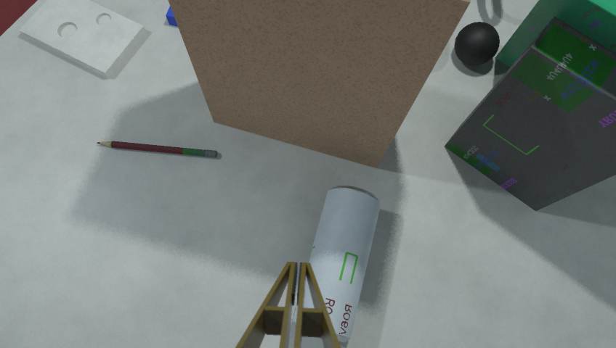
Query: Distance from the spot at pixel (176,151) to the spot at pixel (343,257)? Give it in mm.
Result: 209 mm
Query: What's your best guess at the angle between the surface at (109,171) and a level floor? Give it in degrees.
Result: 0°
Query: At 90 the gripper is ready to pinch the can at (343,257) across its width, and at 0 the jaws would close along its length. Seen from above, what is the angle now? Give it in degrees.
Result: 77°
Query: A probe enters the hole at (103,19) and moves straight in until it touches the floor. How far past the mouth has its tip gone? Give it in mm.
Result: 3 mm
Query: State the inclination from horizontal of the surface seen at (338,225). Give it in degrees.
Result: 22°
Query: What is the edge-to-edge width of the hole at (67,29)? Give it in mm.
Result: 22 mm
